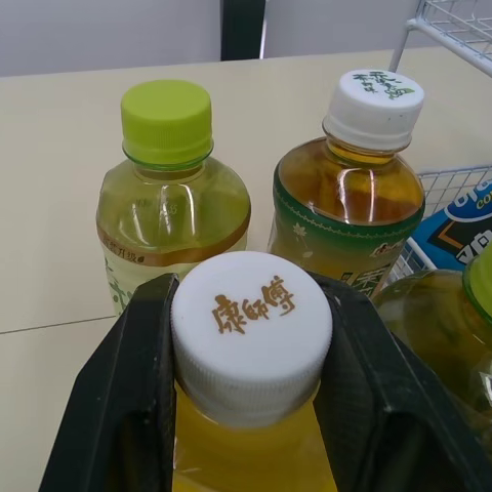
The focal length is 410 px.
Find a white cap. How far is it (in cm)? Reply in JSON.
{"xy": [248, 369], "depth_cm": 6.8}
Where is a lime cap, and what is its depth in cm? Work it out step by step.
Location: (166, 113)
Opposite edges: (122, 124), (210, 121)
Size in pixels = √((210 − 122)² + (124 − 121)²) = 88 px
Actual size ≈ 2.8 cm
Distance = focal length × actual size ÷ size in pixels = 410 × 2.8 ÷ 88 = 13.0 cm
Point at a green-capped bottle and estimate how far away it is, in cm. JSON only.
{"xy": [173, 209], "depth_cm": 13.9}
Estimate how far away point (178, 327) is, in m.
0.07
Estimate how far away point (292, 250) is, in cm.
16.5
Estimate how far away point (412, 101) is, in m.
0.13
